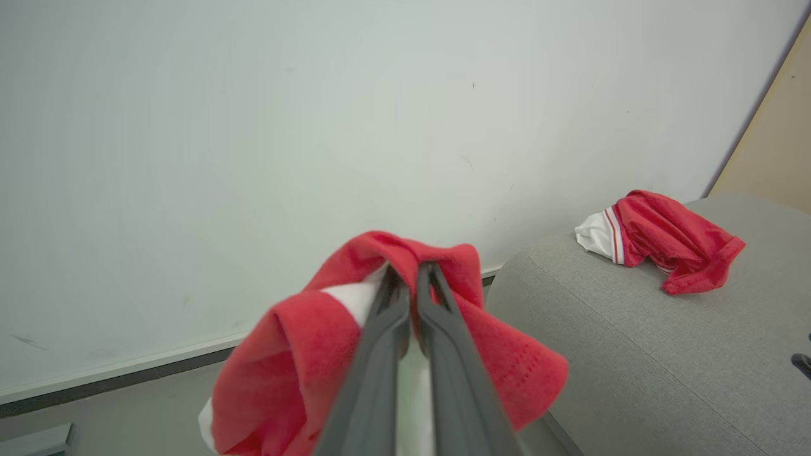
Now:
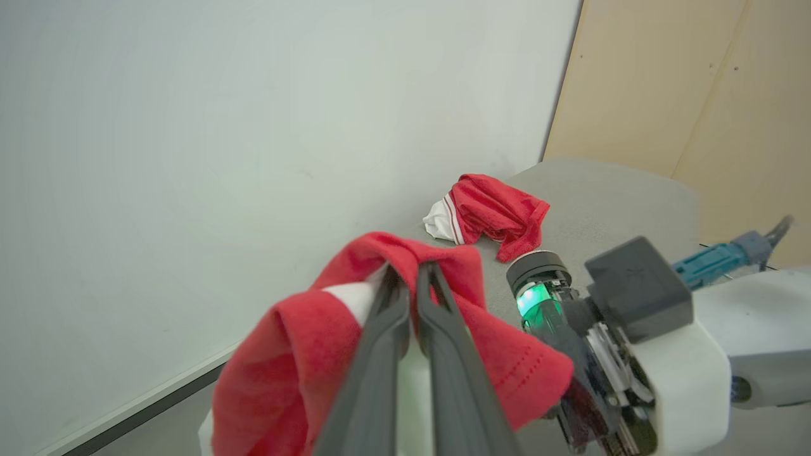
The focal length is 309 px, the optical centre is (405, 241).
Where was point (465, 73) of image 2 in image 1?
[648, 81]
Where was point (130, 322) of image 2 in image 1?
[298, 257]
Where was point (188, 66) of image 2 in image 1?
[399, 48]
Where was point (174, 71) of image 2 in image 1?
[388, 51]
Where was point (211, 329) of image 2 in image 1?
hidden
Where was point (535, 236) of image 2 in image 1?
[719, 274]
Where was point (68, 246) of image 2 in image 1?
[277, 184]
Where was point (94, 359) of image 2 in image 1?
[266, 279]
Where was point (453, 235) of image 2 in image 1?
[613, 253]
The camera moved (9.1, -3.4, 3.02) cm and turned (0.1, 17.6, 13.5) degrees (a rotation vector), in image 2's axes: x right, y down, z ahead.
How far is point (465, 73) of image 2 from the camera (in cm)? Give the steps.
Match in image 1: (648, 81)
Lens distortion: too large to triangulate
Estimated depth ≈ 96.3 cm
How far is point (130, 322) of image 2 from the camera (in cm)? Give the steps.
Match in image 1: (298, 257)
Lens distortion: too large to triangulate
Estimated depth ≈ 54.4 cm
